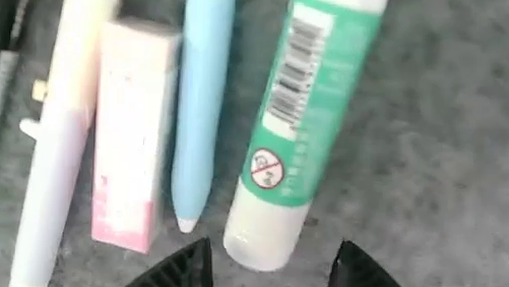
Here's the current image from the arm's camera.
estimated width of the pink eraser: 0.018 m
